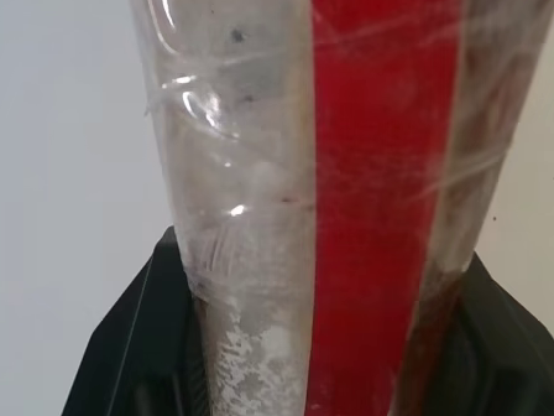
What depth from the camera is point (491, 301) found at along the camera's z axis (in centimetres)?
6.8

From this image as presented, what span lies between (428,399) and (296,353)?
22 mm

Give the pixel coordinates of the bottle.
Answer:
(359, 134)

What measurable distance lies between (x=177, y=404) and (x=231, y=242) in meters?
0.023

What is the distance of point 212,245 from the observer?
0.068 meters

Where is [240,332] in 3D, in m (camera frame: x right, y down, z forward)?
(-0.005, 0.018, 0.071)

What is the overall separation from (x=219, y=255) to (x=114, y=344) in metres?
0.018

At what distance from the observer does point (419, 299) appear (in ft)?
0.216

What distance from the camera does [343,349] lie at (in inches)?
2.66

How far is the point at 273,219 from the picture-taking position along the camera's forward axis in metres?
0.063

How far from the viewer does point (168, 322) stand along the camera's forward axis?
6.6 cm

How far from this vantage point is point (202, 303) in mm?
71

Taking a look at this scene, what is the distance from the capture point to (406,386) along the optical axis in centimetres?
7.3

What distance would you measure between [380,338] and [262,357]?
1.7 centimetres

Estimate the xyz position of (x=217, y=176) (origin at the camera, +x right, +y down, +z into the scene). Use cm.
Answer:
(-0.8, -0.4, 6.5)
